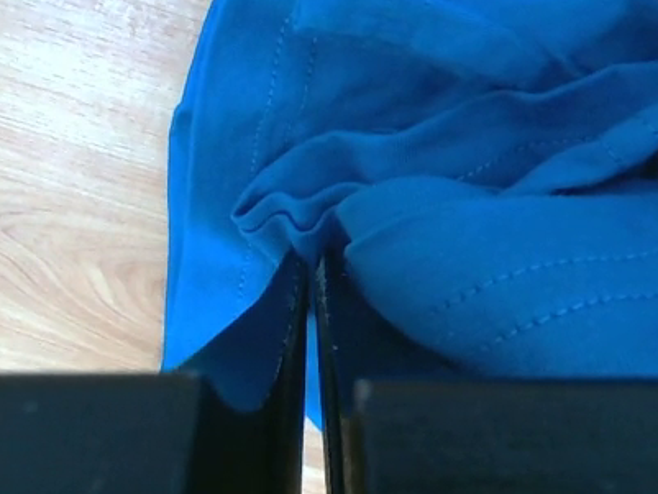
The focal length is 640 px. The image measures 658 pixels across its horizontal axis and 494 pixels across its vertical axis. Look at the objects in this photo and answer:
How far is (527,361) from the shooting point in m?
0.079

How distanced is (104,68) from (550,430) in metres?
0.121

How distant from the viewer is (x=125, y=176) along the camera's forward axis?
141mm

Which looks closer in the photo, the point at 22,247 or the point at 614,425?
the point at 614,425

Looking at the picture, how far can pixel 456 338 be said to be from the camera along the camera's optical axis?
0.277ft

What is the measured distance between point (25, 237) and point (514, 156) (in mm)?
110

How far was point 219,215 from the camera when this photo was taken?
0.460 feet

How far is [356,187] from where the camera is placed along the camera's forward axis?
0.419 feet

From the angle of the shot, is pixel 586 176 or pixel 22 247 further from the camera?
pixel 22 247

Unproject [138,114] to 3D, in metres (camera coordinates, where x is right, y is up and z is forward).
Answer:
(-0.041, 0.029, 0.134)

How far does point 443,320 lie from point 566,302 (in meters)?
0.016

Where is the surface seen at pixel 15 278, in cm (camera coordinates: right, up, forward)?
(-7.5, -0.7, 15.2)

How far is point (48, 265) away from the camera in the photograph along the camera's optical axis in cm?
15.0

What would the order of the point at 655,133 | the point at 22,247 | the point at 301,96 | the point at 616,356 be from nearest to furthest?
the point at 616,356 → the point at 655,133 → the point at 301,96 → the point at 22,247

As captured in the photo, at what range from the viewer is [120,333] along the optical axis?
0.528 feet

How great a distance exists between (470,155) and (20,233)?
10.3 cm

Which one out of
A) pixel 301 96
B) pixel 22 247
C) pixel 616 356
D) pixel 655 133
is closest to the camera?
pixel 616 356

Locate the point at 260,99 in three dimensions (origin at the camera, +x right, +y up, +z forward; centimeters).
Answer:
(-1.4, 3.0, 12.6)

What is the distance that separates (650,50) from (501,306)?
0.062 m

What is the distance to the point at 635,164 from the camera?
0.104 meters

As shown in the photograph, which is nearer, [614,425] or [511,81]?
[614,425]

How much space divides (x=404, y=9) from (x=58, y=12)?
0.231 feet

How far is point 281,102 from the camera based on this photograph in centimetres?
12.6
